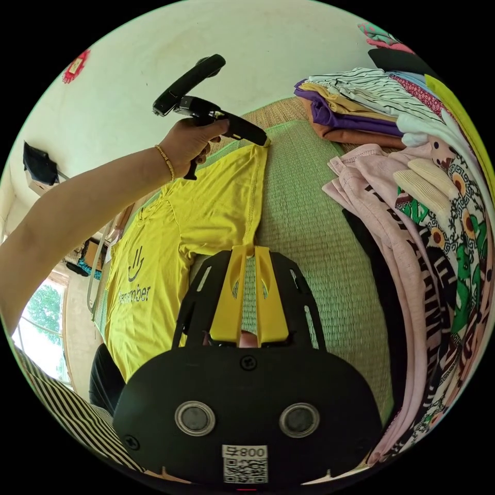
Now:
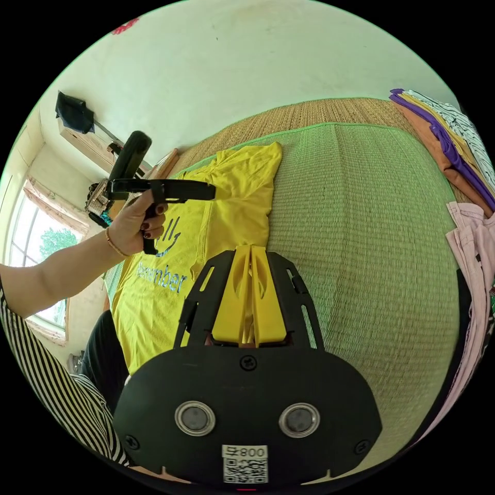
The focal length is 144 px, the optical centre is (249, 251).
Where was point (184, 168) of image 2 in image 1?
[142, 205]
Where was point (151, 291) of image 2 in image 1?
[130, 309]
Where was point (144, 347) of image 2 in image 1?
[132, 354]
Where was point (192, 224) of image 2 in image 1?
[150, 248]
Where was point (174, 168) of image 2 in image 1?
[134, 205]
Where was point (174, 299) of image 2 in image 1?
[145, 306]
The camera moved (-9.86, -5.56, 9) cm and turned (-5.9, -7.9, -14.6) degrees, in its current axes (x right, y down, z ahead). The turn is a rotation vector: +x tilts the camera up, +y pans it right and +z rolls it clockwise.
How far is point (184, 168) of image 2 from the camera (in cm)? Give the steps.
Match in image 1: (142, 205)
Lens distortion: too large to triangulate
Estimated depth ≈ 61.2 cm
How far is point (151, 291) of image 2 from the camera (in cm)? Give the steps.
Match in image 1: (130, 309)
Lens distortion: too large to triangulate
Estimated depth ≈ 32.1 cm
